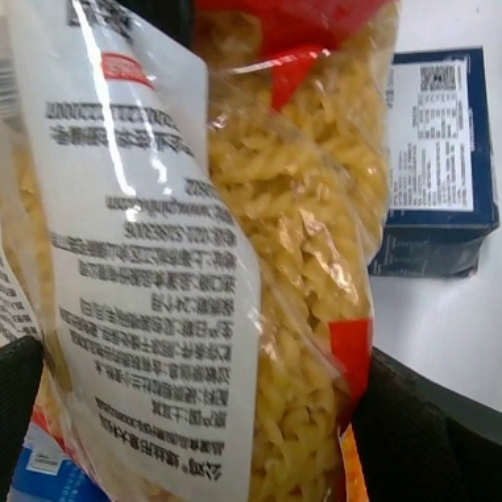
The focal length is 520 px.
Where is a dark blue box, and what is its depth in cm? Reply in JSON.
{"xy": [444, 211], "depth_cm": 30.9}
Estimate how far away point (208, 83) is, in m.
0.116
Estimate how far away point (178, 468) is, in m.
0.104
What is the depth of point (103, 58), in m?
0.089
